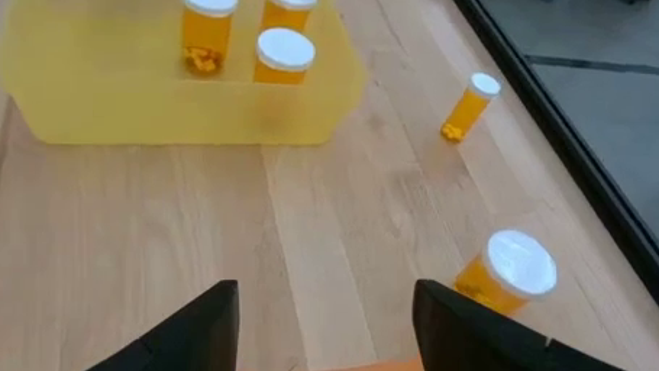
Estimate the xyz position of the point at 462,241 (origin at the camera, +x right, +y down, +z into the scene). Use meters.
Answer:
(0.103, 0.045, 0.380)

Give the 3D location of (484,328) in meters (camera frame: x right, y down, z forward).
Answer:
(0.026, 0.024, 0.080)

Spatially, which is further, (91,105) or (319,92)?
(319,92)

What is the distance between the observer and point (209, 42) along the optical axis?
396 mm

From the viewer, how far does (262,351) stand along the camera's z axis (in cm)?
27.5

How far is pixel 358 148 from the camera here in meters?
0.414

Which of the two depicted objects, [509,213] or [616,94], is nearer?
[509,213]

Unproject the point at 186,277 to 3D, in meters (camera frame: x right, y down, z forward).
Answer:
(-0.092, 0.059, 0.290)

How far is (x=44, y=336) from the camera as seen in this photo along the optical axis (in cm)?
24.2

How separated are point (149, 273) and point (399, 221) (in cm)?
19.1

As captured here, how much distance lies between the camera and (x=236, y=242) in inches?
12.51

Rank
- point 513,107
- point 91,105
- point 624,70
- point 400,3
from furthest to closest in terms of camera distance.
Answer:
1. point 624,70
2. point 400,3
3. point 513,107
4. point 91,105

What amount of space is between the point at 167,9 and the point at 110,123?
17.1 cm

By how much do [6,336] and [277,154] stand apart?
227 millimetres

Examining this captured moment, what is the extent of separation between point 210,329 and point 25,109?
29.2 centimetres

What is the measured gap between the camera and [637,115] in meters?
2.353

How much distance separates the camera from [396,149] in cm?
42.7

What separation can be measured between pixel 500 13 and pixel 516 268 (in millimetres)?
2674

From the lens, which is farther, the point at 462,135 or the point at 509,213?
the point at 462,135

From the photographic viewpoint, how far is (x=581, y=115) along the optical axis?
2.221 m

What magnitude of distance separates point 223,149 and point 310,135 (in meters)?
0.072

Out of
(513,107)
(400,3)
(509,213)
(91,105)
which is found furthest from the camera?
(400,3)

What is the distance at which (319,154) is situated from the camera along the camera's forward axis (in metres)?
0.396
